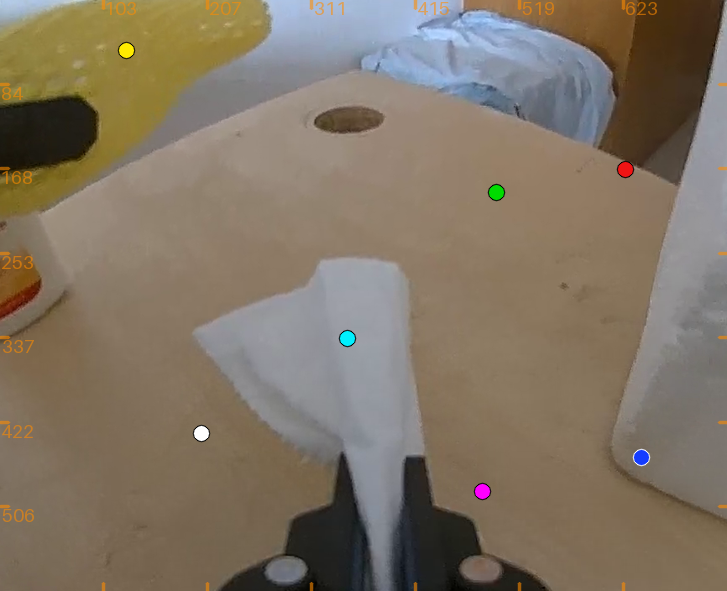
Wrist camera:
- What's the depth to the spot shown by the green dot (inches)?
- Roughly 12.3 inches
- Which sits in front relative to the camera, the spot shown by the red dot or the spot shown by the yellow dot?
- The spot shown by the yellow dot
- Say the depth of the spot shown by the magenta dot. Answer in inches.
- Roughly 6.6 inches
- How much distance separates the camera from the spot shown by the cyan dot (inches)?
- Roughly 5.0 inches
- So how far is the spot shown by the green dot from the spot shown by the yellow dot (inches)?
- Roughly 9.4 inches
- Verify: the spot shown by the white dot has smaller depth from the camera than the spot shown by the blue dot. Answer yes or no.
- No
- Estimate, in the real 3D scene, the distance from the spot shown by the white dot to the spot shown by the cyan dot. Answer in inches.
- Roughly 3.9 inches
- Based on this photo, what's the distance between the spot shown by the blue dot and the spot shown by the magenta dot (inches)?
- Roughly 2.3 inches
